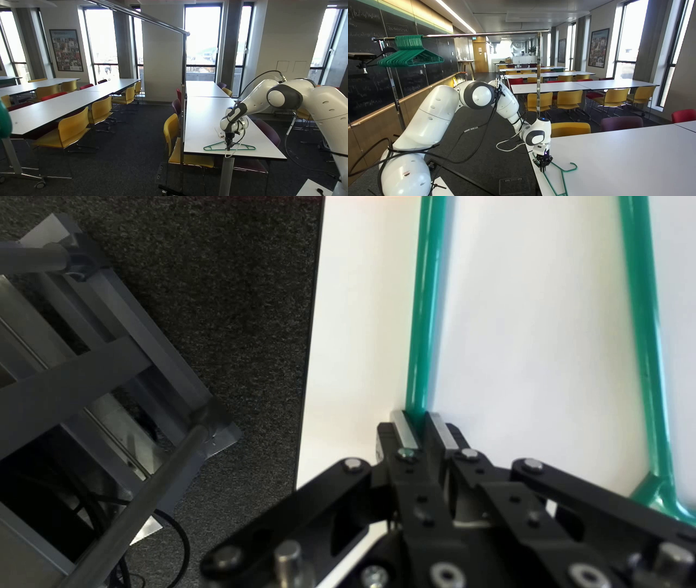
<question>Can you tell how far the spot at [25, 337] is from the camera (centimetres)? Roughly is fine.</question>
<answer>74 centimeters</answer>
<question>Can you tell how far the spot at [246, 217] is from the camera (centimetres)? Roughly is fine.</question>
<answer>80 centimeters</answer>
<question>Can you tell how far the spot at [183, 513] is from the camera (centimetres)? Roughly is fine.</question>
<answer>111 centimeters</answer>
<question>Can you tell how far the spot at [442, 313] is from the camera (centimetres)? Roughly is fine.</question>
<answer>15 centimeters</answer>
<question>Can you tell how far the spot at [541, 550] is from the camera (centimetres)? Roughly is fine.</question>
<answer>8 centimeters</answer>
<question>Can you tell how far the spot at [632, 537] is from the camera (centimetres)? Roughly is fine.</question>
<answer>10 centimeters</answer>
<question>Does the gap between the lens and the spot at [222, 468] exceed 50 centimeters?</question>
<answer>yes</answer>
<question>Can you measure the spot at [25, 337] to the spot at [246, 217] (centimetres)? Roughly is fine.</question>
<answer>51 centimeters</answer>
